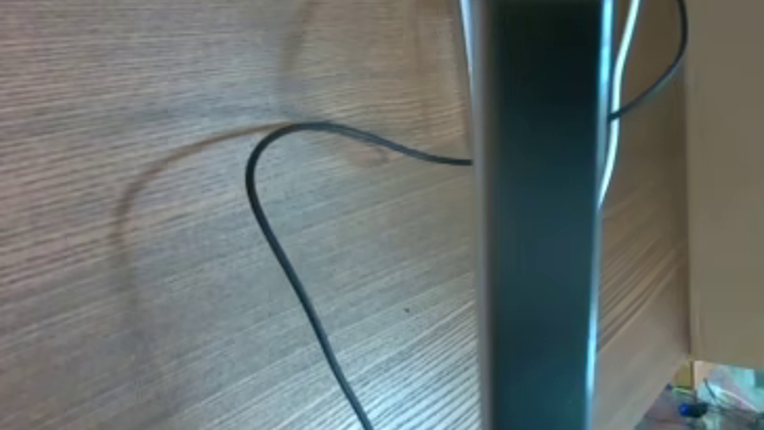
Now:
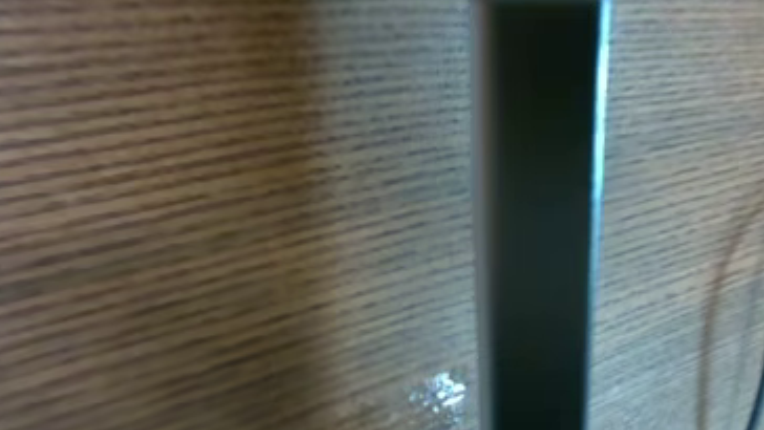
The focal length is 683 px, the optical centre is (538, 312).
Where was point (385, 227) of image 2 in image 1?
out of view
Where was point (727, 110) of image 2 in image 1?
[100, 104]
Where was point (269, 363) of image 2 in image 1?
out of view
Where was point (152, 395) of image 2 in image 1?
out of view
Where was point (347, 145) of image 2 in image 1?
out of view
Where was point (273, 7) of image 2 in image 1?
out of view
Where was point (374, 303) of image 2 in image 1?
out of view
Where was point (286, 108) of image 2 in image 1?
out of view
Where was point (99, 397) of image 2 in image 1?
out of view
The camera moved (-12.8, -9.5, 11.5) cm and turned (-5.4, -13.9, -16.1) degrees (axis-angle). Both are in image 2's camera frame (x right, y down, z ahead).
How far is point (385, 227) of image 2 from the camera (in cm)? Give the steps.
In image 1: out of view, so can't triangulate
Estimated depth ≈ 13.0 cm
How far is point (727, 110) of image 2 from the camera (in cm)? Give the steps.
In image 1: (100, 104)
Lens distortion: small
Without the rotation = (100, 104) rotated by (5.4, 13.9, 16.1) degrees = (367, -27)
Parallax in x = 367 − 727 = -360 px
Pixels from centre = 367 − 538 = -171 px
Depth = (focal length × move right − pixels from centre × move ahead) ÷ parallax = (683 × (-12.8) − (-171) × 11.5) ÷ (-360) = (-8742.4 − (-1966.5)) ÷ (-360) = -6775.9 ÷ (-360) = 18.8 cm
